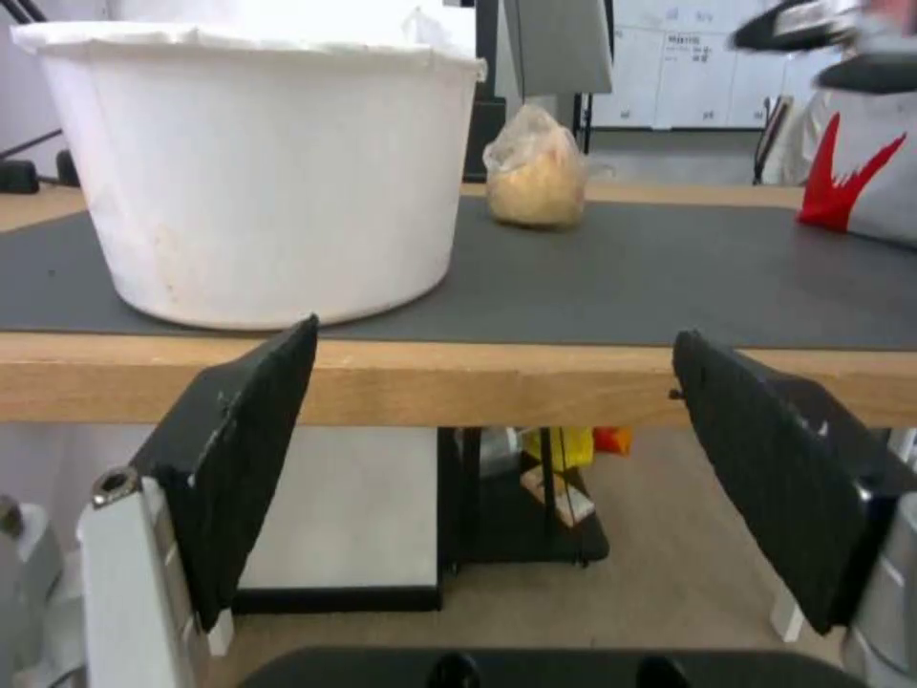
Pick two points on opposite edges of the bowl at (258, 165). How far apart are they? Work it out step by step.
Actual size: about 17.6 cm
Opposite edges: (75, 165), (462, 165)
Size in the image = 462 - 75 = 387 px
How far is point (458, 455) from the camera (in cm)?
114.2
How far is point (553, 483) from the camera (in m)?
1.248
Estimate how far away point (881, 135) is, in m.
0.408
